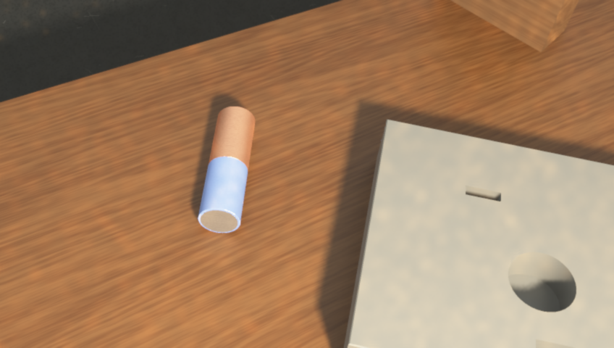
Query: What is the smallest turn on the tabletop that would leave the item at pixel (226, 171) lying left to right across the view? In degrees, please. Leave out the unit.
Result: 86
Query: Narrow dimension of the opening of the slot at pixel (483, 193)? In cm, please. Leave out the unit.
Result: 0.6
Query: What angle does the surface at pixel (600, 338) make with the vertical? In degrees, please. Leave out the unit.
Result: 90
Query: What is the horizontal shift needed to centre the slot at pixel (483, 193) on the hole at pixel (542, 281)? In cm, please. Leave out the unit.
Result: 5.2
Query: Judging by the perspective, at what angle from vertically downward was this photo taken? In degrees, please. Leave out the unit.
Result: 39
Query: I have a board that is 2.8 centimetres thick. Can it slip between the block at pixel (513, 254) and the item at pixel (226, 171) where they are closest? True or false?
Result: True.
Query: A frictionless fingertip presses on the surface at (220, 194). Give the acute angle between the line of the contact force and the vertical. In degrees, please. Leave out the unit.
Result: 3
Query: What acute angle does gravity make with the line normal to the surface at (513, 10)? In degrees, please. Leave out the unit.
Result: 90
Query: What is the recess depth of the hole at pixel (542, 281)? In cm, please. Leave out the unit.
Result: 2.0
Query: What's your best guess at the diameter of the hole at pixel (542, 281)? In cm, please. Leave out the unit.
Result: 3.1
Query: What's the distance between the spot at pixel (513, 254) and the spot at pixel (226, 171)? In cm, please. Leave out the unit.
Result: 14.5
